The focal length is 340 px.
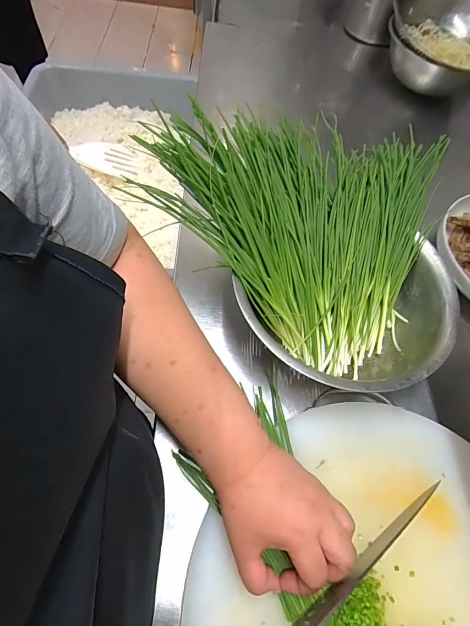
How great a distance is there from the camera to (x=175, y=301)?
316 millimetres

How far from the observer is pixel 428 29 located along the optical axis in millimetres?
723

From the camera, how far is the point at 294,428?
36.7cm

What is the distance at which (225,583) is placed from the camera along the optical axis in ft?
0.97

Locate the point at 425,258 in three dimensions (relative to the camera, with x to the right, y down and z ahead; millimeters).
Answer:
(240, -68, 428)

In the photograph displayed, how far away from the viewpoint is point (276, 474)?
0.28 meters

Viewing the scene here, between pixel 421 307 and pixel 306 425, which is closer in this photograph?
pixel 306 425

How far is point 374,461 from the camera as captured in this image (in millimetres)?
356

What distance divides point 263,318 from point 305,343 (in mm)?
57

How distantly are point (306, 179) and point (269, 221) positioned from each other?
0.249ft

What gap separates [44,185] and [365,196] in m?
0.38

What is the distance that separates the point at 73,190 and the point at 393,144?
17.23 inches

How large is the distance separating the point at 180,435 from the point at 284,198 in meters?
0.29

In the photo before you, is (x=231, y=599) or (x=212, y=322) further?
(x=212, y=322)

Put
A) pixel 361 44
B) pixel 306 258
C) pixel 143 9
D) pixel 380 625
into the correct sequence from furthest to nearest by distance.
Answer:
pixel 143 9
pixel 361 44
pixel 306 258
pixel 380 625

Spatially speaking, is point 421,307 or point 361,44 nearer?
point 421,307

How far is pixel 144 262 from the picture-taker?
315mm

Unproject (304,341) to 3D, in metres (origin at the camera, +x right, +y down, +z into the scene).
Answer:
(0.081, 0.033, 0.393)

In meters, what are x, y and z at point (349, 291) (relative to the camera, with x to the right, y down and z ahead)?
(0.137, -0.026, 0.407)

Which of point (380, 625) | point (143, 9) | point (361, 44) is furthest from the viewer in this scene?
point (143, 9)

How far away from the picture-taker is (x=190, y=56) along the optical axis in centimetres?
228.7

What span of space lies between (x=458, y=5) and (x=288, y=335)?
0.86m

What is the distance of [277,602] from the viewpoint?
291 mm
